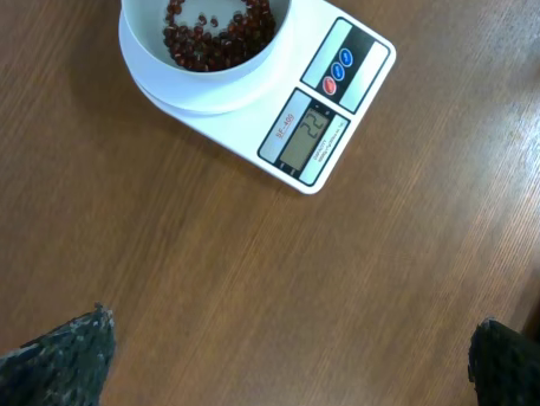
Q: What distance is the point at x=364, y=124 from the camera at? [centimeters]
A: 34.2 cm from the camera.
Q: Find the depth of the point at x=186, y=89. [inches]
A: The camera is 12.2 in from the point at x=186, y=89.
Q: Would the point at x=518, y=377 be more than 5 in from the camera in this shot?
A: No.
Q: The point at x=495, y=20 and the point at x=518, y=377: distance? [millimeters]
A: roughly 371 mm
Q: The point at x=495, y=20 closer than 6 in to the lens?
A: No.
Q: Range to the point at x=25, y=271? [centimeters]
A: I'd estimate 35.4 cm.
